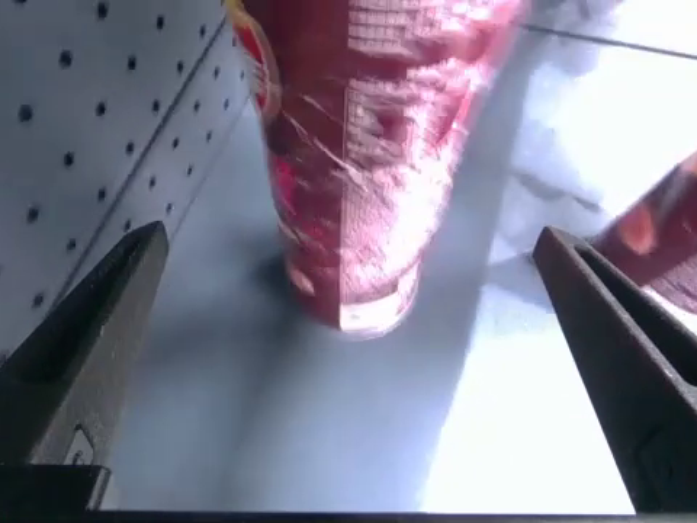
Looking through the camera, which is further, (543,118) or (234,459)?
(543,118)

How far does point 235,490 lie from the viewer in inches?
7.94

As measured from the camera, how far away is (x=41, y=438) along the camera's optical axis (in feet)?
0.210

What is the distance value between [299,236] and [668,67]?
30.4 centimetres

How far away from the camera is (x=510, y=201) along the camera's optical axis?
27.7 cm

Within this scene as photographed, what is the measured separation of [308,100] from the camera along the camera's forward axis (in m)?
0.103

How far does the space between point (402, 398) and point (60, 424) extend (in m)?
0.173

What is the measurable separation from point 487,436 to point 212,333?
0.445ft

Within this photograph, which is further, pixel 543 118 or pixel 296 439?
pixel 543 118

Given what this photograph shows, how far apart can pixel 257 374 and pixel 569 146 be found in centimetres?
22.5

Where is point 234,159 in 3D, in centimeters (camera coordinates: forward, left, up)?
(28.2, 6.8, 6.1)

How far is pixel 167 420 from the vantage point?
213 millimetres

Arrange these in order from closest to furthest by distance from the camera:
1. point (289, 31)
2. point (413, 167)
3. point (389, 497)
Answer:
point (289, 31) < point (413, 167) < point (389, 497)

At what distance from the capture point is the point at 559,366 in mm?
231

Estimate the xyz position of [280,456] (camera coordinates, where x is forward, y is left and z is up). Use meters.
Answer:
(0.208, 0.030, -0.086)

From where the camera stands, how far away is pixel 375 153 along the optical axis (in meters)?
0.116

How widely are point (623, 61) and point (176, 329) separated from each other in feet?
1.073

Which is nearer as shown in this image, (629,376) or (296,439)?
(629,376)

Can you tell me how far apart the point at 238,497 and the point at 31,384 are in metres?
0.153

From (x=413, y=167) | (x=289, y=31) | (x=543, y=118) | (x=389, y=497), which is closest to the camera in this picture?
(x=289, y=31)

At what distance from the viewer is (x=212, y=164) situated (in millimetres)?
278

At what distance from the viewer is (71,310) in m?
0.086

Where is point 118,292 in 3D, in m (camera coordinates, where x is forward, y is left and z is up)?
(0.091, 0.045, -0.006)
